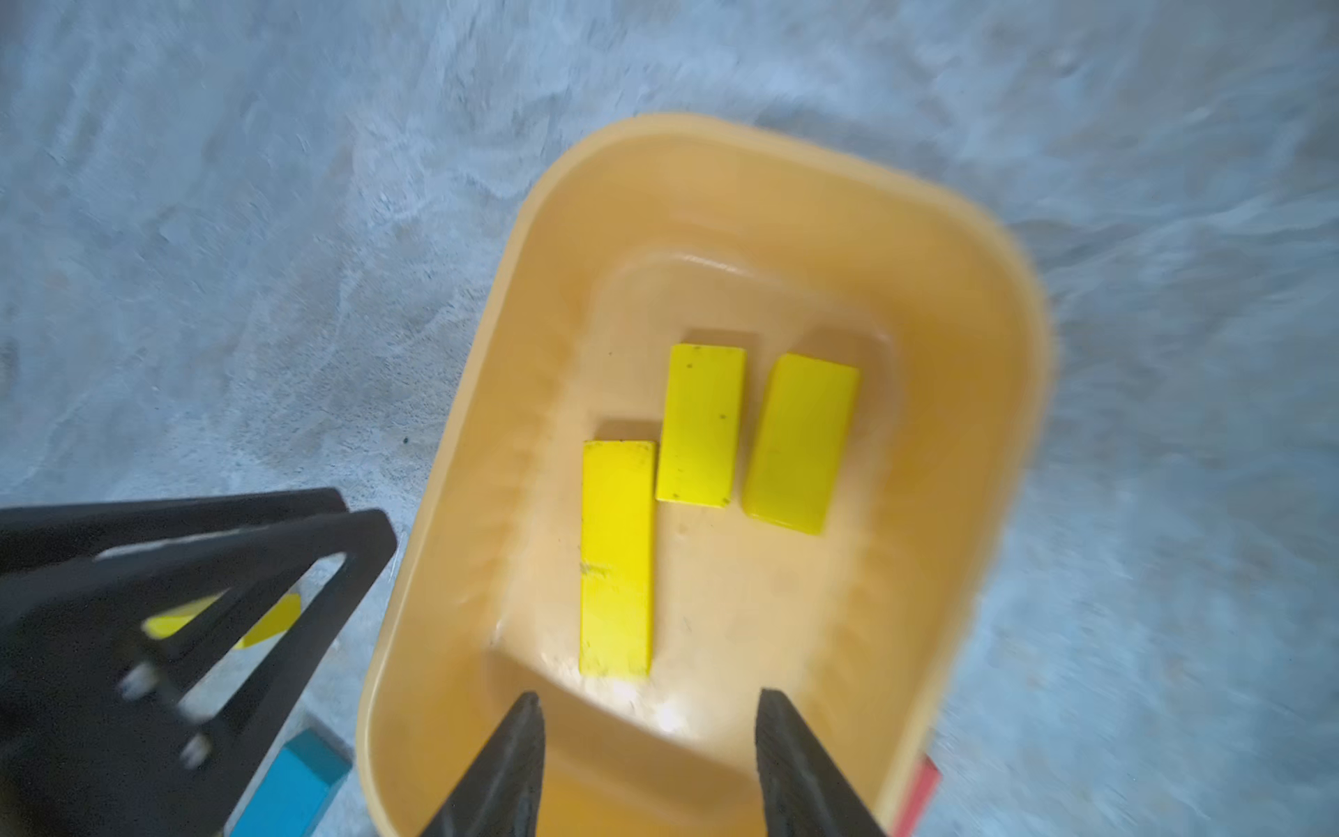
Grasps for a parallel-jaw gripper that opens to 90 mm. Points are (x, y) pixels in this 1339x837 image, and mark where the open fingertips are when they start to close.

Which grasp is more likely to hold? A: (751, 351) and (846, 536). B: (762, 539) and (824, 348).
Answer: B

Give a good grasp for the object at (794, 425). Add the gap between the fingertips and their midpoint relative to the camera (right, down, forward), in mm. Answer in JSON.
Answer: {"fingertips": [[727, 427], [858, 461]], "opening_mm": 54, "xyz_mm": [58, 3, 195]}

